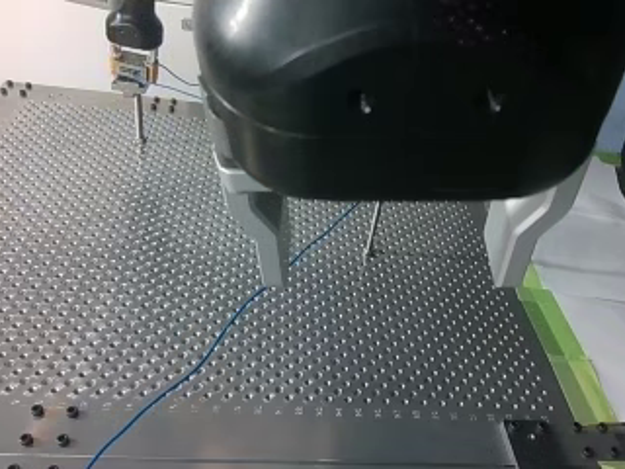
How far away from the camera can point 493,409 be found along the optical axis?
23.95 inches

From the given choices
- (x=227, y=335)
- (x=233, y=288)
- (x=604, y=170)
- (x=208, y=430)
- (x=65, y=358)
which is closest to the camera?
(x=208, y=430)

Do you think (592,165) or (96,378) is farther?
(592,165)

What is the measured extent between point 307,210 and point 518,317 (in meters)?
0.328

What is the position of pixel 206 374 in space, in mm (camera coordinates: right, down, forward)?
(-108, 142, 604)

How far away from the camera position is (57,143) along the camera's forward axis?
91.9 centimetres

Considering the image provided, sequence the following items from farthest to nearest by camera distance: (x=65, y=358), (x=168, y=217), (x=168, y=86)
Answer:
1. (x=168, y=86)
2. (x=168, y=217)
3. (x=65, y=358)

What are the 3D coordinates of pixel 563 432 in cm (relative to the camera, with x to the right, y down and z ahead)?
(25.7, 20.4, 59.3)

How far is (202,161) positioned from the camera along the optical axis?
0.934 meters

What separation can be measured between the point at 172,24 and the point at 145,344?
103.8cm

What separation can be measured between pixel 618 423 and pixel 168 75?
128.5 cm

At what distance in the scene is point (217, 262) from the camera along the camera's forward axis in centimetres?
74.5

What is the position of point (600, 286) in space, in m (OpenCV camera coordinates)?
(0.403, 0.072, 0.811)

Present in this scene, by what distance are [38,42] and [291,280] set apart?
1092 mm

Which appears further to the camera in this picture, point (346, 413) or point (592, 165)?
point (592, 165)

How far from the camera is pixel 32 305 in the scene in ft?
2.134

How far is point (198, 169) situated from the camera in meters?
0.916

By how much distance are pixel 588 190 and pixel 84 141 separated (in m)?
0.854

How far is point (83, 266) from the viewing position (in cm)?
70.9

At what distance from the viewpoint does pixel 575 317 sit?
0.747 metres

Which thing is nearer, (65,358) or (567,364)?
(65,358)

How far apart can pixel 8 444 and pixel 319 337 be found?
0.310 meters

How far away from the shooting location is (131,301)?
67.3 centimetres
